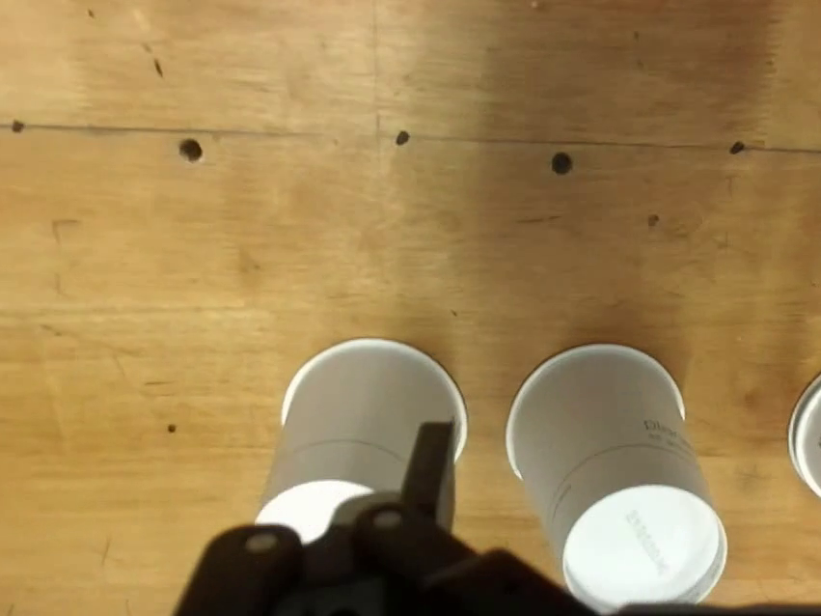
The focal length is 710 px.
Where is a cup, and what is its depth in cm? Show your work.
Location: (601, 452)
Edges: (534, 507), (695, 456)
Apparent span = √((695 − 534)² + (507 − 456)²) = 169 px
True span ≈ 6.7 cm
Depth = focal length × true span ÷ apparent span = 710 × 6.7 ÷ 169 = 28.1 cm
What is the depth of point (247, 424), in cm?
34.5
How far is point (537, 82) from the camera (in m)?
0.298
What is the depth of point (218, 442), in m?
0.348
